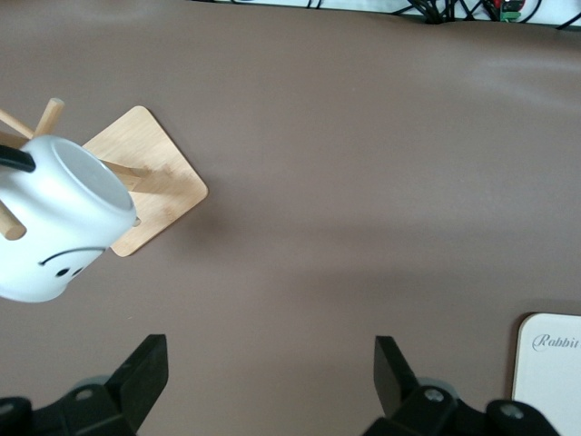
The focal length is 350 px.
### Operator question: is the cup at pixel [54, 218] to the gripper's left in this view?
Yep.

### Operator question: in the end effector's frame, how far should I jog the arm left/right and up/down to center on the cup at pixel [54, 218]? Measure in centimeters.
Left by 13.7 centimeters, up by 6.0 centimeters.

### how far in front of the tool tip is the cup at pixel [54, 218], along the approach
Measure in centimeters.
5.6 centimeters.

